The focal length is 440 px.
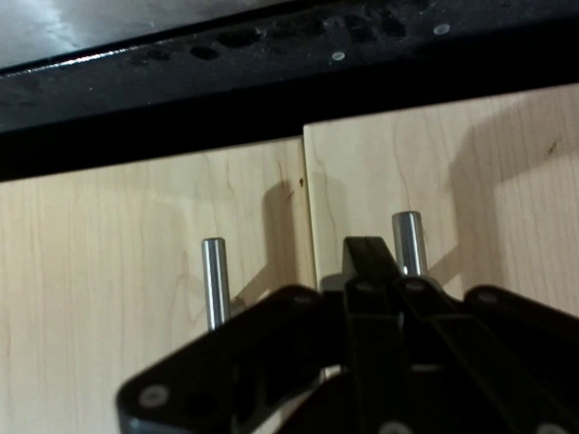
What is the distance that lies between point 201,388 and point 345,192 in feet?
0.470

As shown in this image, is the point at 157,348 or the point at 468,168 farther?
the point at 157,348

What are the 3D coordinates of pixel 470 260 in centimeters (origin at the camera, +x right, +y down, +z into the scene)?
(8.2, 2.0, 20.1)

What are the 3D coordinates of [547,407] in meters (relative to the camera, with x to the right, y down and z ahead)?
(0.043, 0.032, 0.074)

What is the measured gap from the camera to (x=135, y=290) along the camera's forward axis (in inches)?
9.92

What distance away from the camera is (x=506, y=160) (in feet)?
0.662

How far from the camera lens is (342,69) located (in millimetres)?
297

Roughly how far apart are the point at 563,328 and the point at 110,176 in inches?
9.30

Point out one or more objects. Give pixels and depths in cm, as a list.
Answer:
- door [556, 241]: 19.4 cm
- handle [409, 241]: 17.7 cm

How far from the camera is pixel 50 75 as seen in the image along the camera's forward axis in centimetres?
27.0

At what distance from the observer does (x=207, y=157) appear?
0.247m

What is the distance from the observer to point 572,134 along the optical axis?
0.648 ft

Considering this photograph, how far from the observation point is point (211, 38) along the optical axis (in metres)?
0.245

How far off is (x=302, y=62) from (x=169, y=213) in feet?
0.417

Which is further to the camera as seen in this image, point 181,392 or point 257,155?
point 257,155

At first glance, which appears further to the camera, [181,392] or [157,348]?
[157,348]

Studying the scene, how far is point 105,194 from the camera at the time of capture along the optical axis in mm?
261

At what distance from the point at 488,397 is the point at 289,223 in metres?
0.162
